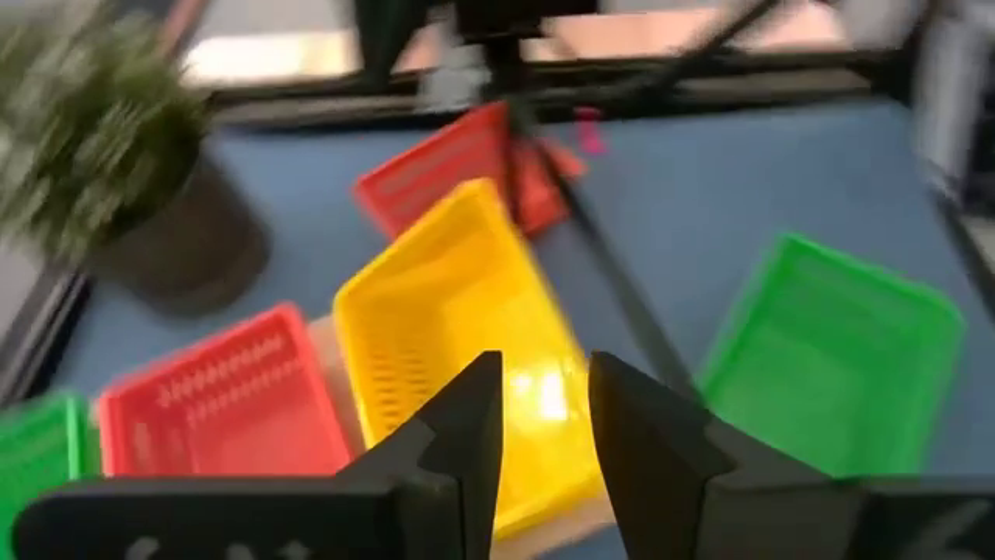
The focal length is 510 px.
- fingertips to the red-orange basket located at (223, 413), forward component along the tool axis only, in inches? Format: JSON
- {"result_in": 6.8}
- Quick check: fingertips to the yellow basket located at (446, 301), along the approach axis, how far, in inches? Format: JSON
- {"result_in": 8.0}
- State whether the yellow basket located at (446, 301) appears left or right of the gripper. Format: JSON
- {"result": "left"}
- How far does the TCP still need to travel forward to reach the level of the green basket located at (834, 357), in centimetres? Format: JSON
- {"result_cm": 22.0}
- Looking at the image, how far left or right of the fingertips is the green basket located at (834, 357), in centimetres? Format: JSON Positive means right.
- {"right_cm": 22.5}
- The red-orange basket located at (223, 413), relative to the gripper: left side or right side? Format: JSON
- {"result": "left"}
